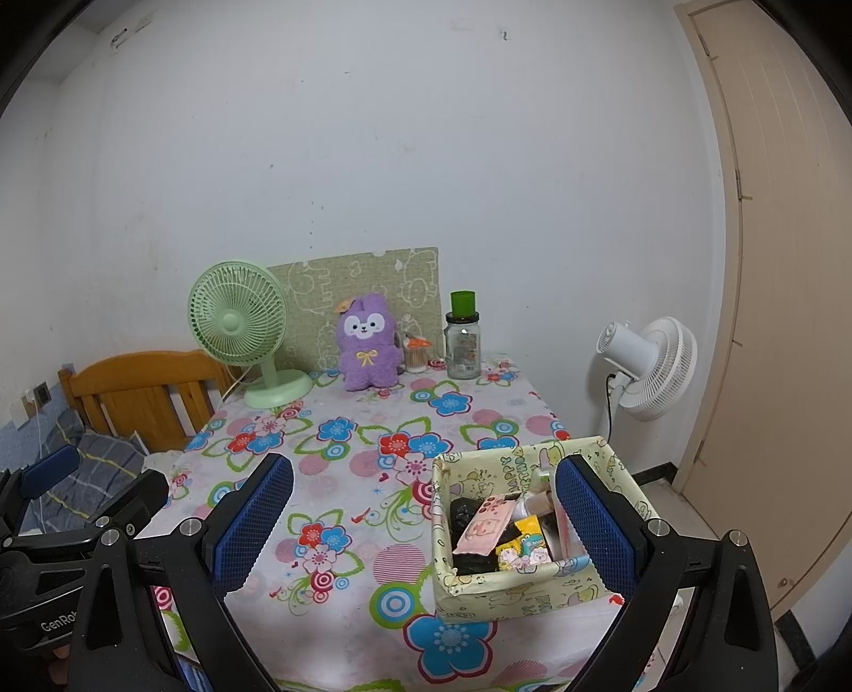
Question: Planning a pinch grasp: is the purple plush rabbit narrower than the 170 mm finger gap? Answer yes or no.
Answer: Yes.

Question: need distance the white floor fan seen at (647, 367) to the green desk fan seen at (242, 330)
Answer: 924 mm.

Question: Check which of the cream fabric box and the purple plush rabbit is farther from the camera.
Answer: The purple plush rabbit.

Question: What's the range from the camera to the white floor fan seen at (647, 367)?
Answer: 694 mm.

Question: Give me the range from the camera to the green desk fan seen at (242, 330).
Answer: 554 mm.

